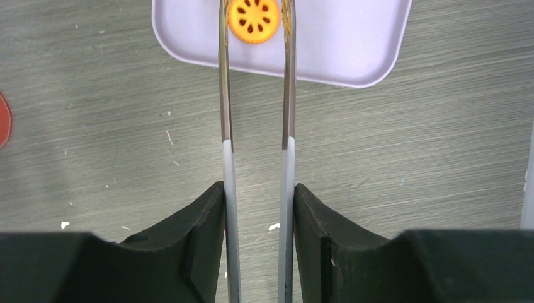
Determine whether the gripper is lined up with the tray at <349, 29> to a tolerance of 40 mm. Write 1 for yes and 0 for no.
0
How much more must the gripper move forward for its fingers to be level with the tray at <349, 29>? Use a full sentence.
The along-axis distance from the fingertips to the tray at <349, 29> works out to 16.7 cm.
